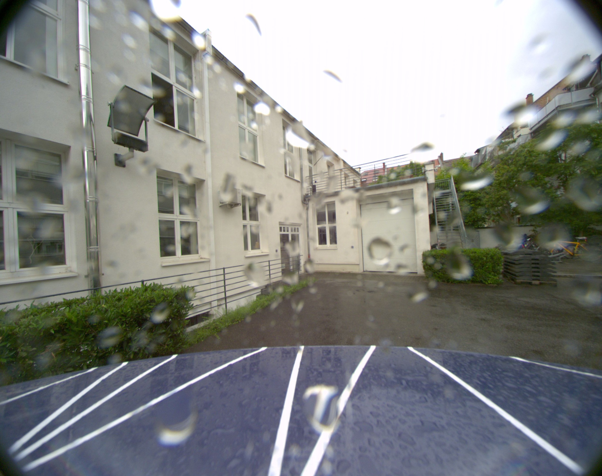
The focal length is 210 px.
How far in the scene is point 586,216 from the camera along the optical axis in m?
11.0

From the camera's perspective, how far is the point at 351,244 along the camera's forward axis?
1016cm

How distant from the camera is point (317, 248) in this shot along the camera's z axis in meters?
11.5

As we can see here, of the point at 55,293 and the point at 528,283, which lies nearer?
the point at 55,293

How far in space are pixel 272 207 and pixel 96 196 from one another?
5.65 metres

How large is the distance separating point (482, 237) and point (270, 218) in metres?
17.0

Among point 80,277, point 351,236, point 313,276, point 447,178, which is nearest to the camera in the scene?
point 80,277

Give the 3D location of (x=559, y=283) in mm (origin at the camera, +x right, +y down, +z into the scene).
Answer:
(7908, 1327, 6487)

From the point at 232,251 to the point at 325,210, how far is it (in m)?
5.77

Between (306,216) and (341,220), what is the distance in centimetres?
202

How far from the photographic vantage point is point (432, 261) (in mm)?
6768

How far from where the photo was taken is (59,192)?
15.9 feet

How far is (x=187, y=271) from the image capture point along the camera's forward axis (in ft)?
19.0

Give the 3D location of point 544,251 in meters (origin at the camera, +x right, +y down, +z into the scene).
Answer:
(10.46, 0.46, 9.12)

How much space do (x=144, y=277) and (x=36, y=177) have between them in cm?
264

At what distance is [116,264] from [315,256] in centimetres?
817

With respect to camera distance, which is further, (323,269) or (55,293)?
(323,269)

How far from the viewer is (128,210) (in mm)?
4723

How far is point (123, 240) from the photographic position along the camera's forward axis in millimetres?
4614

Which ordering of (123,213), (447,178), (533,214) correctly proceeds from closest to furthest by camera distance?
(123,213) → (533,214) → (447,178)

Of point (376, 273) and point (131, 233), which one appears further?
point (376, 273)

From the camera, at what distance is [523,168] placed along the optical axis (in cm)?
1152

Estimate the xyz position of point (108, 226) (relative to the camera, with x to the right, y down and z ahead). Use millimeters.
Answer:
(-4059, -283, 4422)
